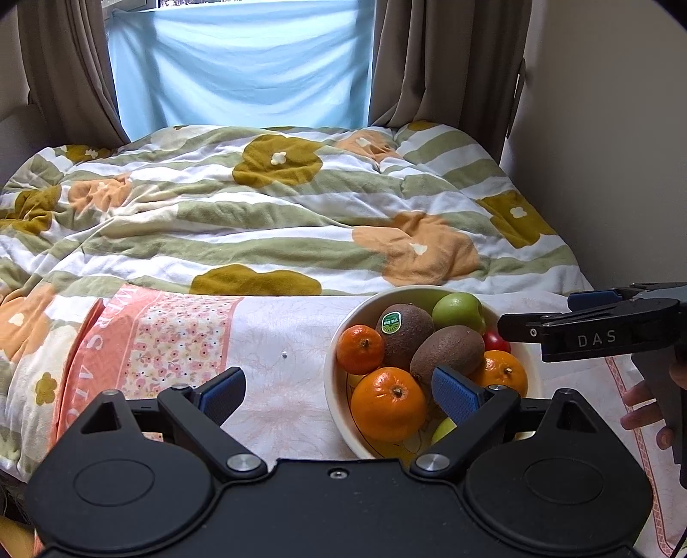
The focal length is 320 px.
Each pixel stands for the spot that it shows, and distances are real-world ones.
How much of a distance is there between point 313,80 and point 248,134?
0.497 meters

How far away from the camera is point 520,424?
8.5 cm

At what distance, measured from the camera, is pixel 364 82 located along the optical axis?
114.8cm

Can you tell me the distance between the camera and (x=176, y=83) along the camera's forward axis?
102.8 cm

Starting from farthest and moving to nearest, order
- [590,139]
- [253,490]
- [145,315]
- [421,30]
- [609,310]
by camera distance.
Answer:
[421,30], [590,139], [145,315], [609,310], [253,490]

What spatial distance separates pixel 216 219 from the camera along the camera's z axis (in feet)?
2.262

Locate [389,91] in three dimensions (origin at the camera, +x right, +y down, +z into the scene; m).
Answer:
(0.191, -0.773, 1.009)

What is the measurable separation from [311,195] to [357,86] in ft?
2.621

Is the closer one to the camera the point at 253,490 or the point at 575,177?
the point at 253,490

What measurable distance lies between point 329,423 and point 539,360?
0.236m

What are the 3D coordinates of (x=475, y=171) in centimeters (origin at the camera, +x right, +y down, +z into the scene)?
(43.2, -39.8, 88.9)

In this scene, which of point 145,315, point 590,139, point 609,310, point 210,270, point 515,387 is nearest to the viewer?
point 609,310

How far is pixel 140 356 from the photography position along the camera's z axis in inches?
10.71

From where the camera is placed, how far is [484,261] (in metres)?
0.657

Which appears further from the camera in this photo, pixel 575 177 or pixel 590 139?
pixel 575 177

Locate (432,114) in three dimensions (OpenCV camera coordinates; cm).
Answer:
(33.7, -66.3, 98.4)

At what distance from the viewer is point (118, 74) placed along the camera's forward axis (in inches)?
34.84

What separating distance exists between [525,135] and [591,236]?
52.1 cm

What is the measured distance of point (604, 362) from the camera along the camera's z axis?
29.3cm

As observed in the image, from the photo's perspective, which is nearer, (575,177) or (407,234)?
(407,234)

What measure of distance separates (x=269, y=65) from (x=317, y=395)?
1.342 meters

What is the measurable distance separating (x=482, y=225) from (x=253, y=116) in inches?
41.87

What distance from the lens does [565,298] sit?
0.371 meters
